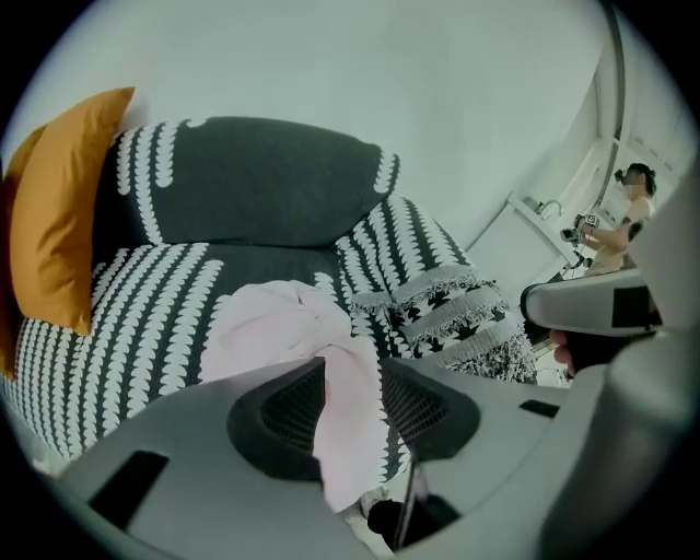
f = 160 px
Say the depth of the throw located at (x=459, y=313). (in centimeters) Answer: The range from the camera to the throw located at (x=459, y=313) is 23.8 centimeters.
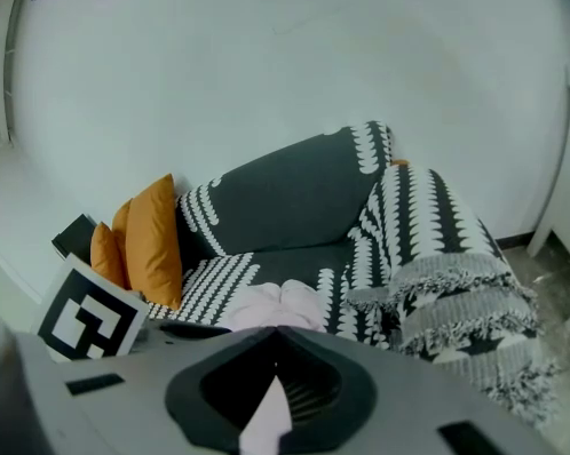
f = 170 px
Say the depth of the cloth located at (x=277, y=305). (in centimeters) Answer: The range from the camera to the cloth located at (x=277, y=305) is 31.8 centimeters.
